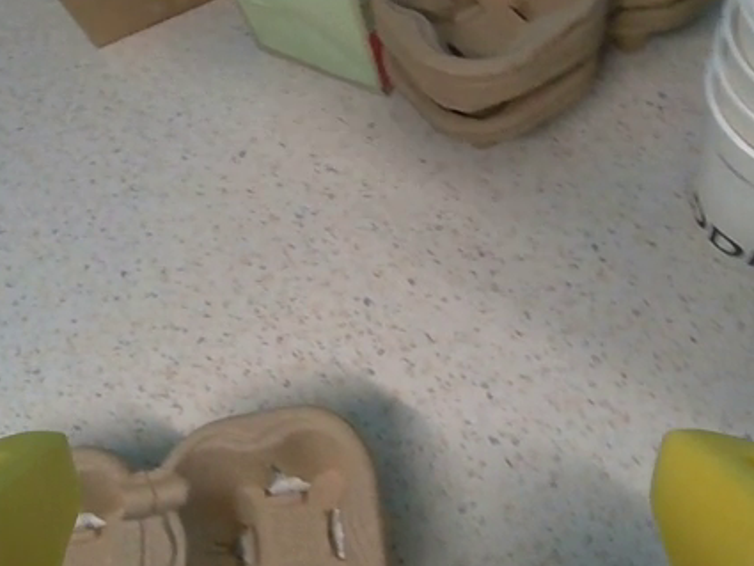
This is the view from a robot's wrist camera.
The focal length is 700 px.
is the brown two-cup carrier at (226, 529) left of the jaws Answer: Yes.
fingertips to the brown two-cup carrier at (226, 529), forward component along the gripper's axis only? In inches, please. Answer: About 6.2 in.
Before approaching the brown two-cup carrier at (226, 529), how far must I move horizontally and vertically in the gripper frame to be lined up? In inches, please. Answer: 2.4 in to the left / 8.2 in down.
